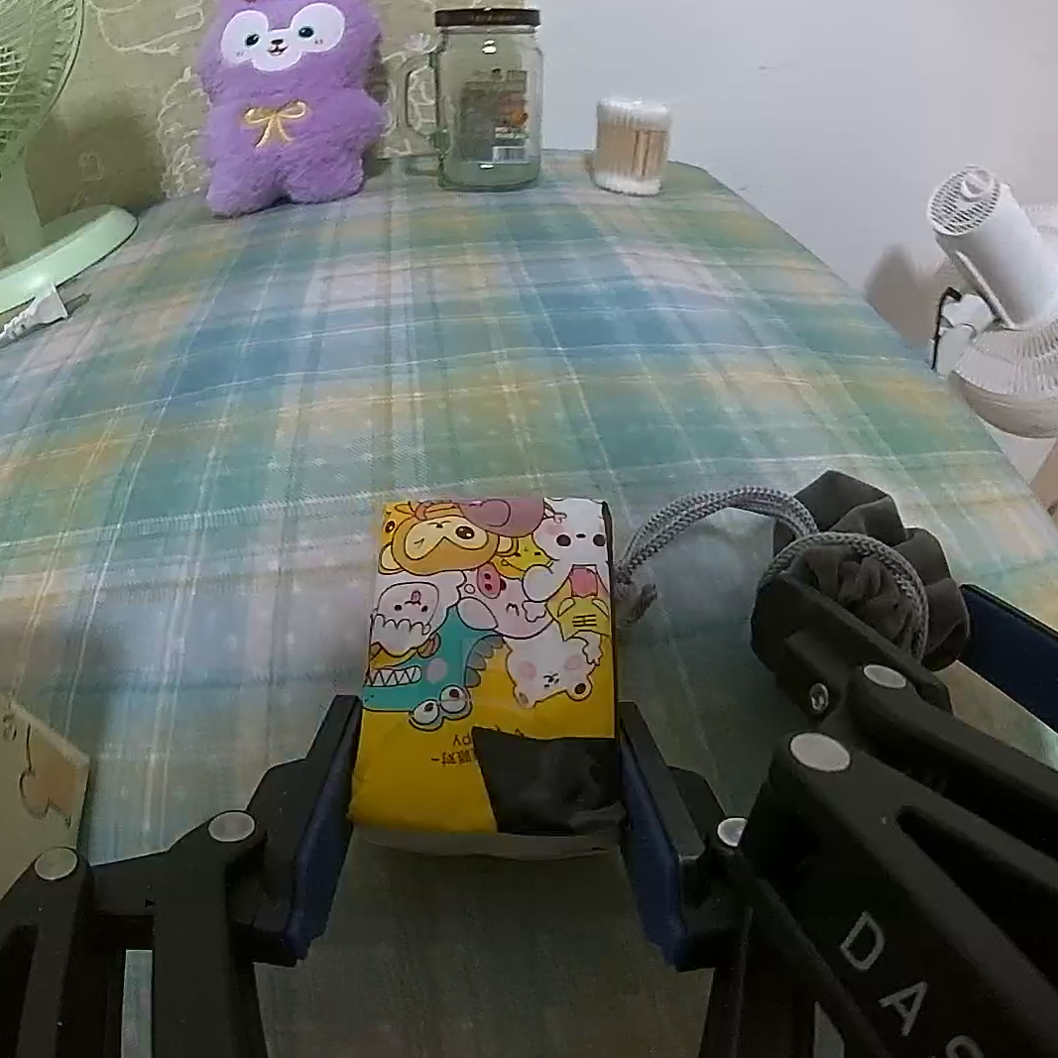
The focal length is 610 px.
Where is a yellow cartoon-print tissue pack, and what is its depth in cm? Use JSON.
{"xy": [494, 617], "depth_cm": 11.4}
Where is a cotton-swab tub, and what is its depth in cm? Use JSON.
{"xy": [633, 146], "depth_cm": 35.8}
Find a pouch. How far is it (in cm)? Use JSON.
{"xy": [861, 557], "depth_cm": 10.8}
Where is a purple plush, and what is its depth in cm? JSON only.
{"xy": [286, 111], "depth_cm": 32.3}
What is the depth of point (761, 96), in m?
0.41
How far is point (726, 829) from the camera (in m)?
0.07
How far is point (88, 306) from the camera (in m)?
0.30
